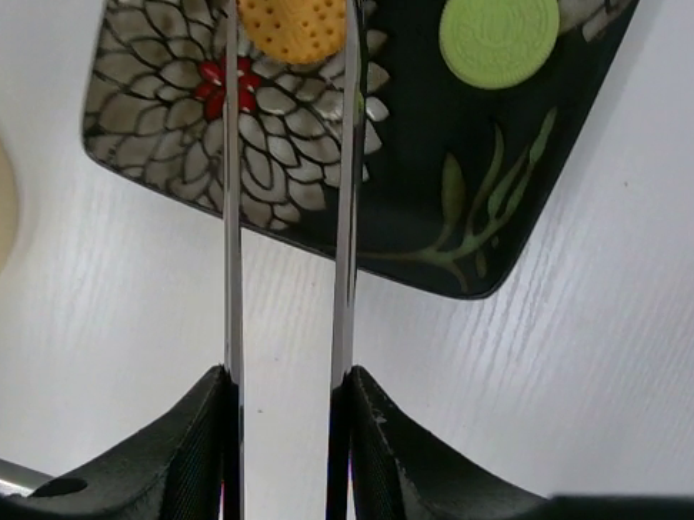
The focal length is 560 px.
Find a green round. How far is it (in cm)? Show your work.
Position in the image: (500, 26)
Opposite edges: (439, 27), (559, 27)
Apparent span = 559 - 439 = 120 px
True span ≈ 4.5 cm
Depth = focal length * true span / apparent span = 560 * 4.5 / 120 = 21.0 cm
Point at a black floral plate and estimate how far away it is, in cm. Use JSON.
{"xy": [416, 222], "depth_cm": 23.7}
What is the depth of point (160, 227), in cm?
26.9
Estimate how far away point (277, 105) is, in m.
0.241
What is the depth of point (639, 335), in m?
0.250
